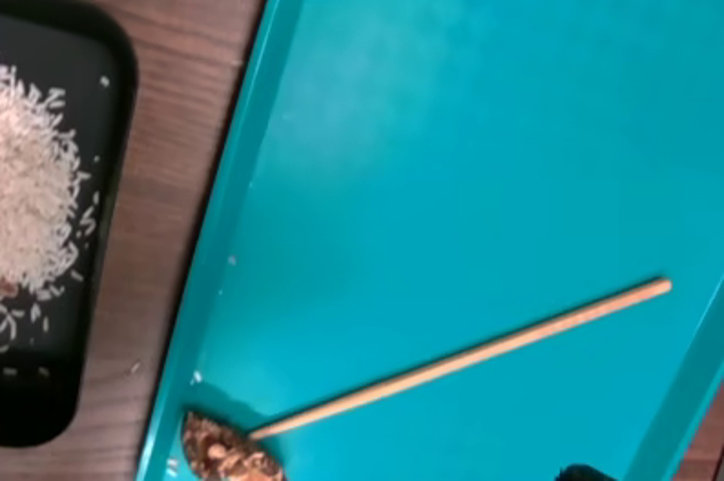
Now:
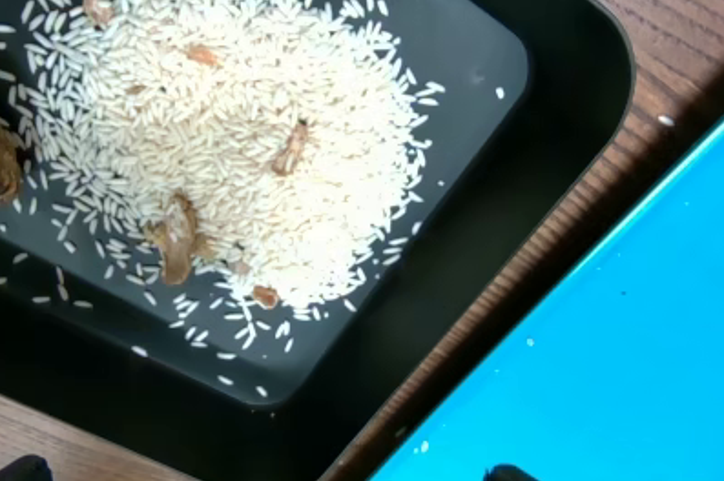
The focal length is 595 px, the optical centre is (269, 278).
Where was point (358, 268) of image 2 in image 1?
[69, 243]
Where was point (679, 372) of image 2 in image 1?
[367, 246]
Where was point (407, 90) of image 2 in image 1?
[38, 100]
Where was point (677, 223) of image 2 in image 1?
[290, 131]
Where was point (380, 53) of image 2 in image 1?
[5, 82]
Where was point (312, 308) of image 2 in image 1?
[49, 287]
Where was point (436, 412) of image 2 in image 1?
[178, 338]
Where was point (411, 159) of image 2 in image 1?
[65, 148]
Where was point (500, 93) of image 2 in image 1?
[105, 81]
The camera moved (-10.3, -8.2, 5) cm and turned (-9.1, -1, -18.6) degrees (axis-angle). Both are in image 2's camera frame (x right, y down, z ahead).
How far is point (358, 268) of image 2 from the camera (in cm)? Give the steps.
In image 1: (69, 243)
Lens distortion: small
Without the rotation = (69, 243) rotated by (9.1, 1, 18.6) degrees = (112, 86)
Parallax in x = 112 − 358 = -246 px
Pixels from centre = 112 − 269 = -157 px
Depth = (focal length × move right − pixels from centre × move ahead) ÷ parallax = (595 × (-10.3) − (-157) × 5) ÷ (-246) = (-6128.5 − (-785)) ÷ (-246) = -5343.5 ÷ (-246) = 21.7 cm
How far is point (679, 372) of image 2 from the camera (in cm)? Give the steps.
In image 1: (367, 246)
Lens distortion: small
Without the rotation = (367, 246) rotated by (9.1, 1, 18.6) degrees = (400, 187)
Parallax in x = 400 − 679 = -279 px
Pixels from centre = 400 − 269 = 131 px
Depth = (focal length × move right − pixels from centre × move ahead) ÷ parallax = (595 × (-10.3) − 131 × 5) ÷ (-279) = (-6128.5 − 655) ÷ (-279) = -6783.5 ÷ (-279) = 24.3 cm
